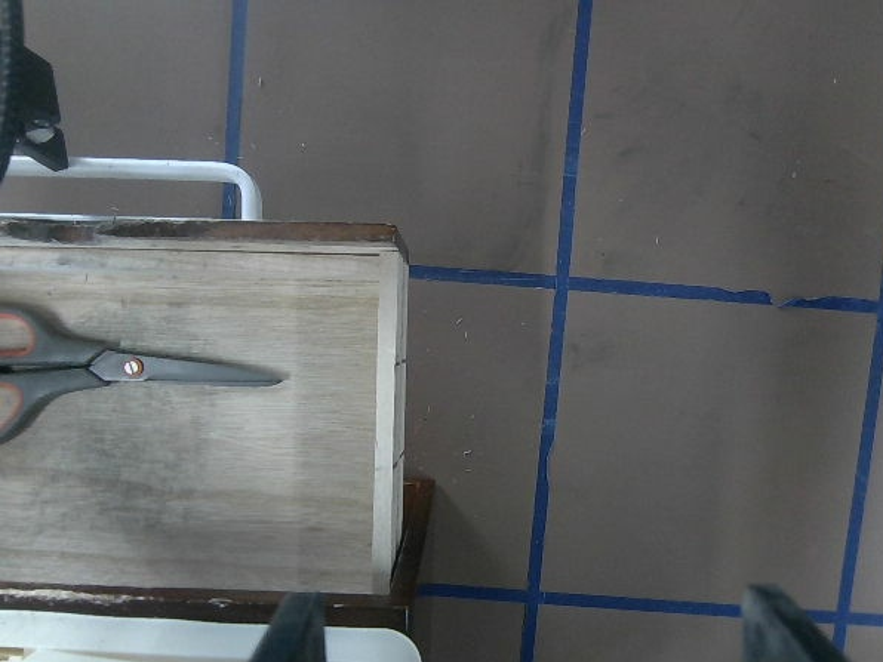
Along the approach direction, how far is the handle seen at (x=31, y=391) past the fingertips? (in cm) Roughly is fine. 16
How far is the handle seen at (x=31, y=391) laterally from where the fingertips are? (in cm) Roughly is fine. 22 left
